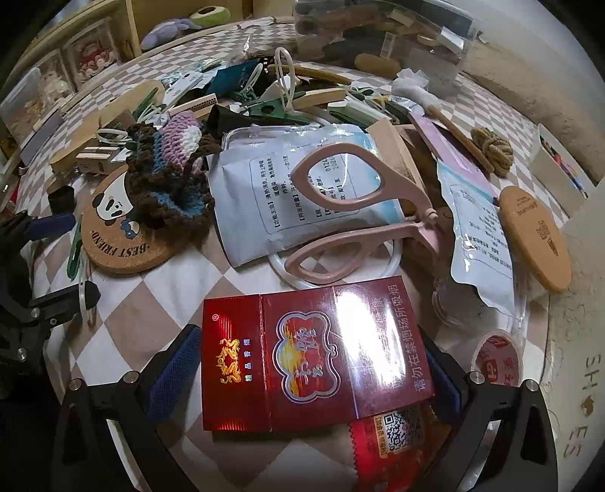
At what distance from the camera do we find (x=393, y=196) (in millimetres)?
101

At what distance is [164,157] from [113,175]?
0.230 feet

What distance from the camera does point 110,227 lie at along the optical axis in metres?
0.111

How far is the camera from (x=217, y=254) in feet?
0.405

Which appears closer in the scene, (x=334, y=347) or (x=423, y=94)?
(x=334, y=347)

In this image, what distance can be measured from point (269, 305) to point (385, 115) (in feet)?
0.648

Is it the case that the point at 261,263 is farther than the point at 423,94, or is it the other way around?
the point at 423,94

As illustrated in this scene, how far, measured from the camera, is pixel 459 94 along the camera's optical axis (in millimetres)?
322

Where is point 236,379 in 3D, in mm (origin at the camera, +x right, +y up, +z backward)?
(-25, -43, -74)

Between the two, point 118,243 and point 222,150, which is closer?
point 118,243

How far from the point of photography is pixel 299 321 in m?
0.086

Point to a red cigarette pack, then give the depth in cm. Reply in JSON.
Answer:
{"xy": [314, 356], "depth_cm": 7.9}

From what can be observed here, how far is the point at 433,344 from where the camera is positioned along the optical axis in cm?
8.6

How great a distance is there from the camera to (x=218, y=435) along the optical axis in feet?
0.255

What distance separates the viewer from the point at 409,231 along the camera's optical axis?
11.3 centimetres

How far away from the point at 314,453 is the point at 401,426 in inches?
1.61

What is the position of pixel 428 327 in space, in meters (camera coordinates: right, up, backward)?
(0.066, -0.036, -0.109)

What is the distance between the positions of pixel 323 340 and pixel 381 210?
0.233 feet
